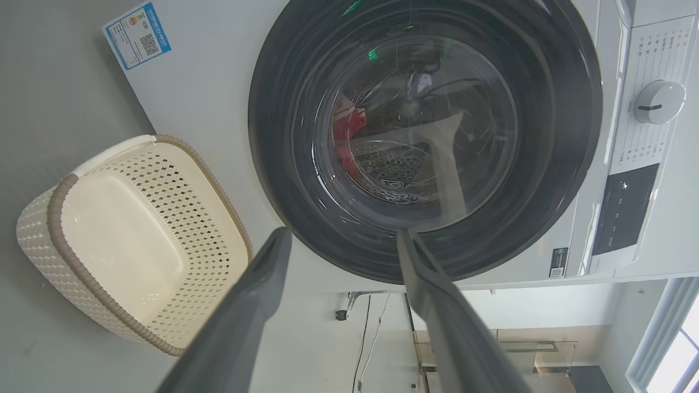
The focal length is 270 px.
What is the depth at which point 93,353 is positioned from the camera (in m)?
0.351

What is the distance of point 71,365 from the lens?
32.5 centimetres

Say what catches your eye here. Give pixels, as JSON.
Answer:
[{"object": "drum", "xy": [393, 163]}]
